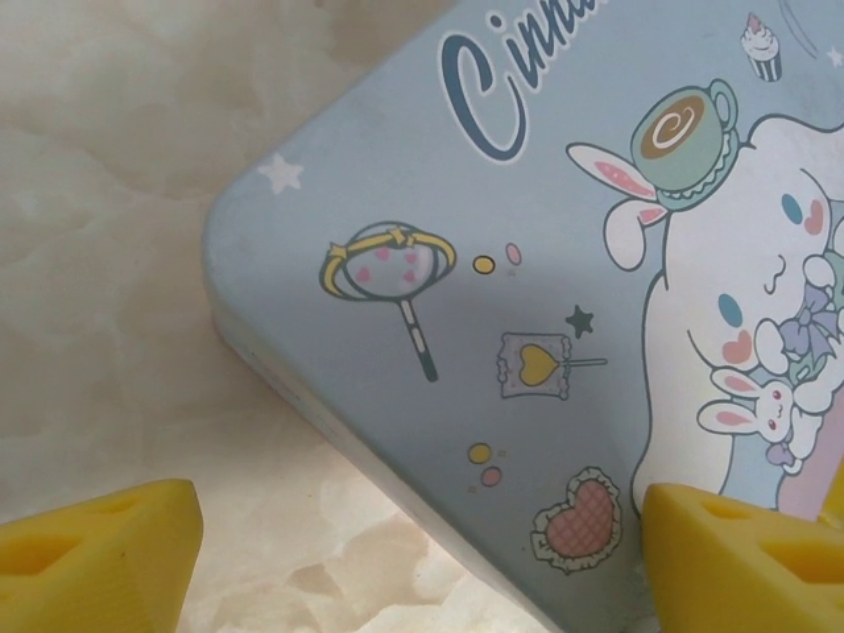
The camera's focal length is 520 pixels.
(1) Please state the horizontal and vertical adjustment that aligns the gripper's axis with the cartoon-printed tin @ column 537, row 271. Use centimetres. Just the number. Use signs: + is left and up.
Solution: [-2.1, +4.0]
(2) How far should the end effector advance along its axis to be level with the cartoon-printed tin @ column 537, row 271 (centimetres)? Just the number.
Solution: 1.7
